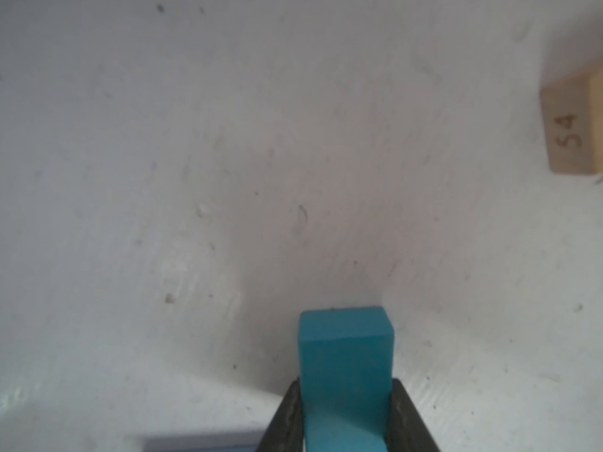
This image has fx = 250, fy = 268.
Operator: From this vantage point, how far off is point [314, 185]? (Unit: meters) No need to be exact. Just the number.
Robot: 0.07
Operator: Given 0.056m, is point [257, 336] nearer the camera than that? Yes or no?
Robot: No.
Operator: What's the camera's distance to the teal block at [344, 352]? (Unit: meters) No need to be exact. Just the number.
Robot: 0.07
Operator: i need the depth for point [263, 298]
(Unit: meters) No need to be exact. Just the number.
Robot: 0.08
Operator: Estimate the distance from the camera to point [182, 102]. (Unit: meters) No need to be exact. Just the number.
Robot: 0.07
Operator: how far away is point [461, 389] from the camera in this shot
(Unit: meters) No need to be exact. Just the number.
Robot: 0.09
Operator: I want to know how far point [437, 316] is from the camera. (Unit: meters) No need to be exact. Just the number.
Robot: 0.08
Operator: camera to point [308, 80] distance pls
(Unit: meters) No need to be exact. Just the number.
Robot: 0.07
